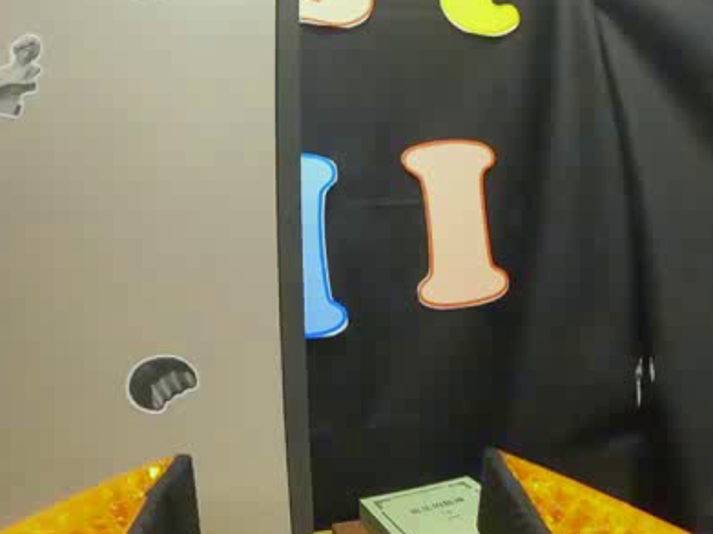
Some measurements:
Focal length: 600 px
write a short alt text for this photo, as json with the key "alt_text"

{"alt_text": "a gripper's view of a plain light panel with stickers beside dark fabric decorated with colorful cutouts"}

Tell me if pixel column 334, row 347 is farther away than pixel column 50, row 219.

Yes

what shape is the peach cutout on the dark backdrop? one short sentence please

it's shaped like a capital letter i, with wider rounded ends.

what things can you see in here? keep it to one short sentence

there's a light panel with stickers, black fabric, some colorful cutouts, a pale green book or box, and two gripper fingers with orange pads.

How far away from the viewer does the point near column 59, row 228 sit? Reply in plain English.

The z-distance from the camera to the point near column 59, row 228 is 0.342 metres.

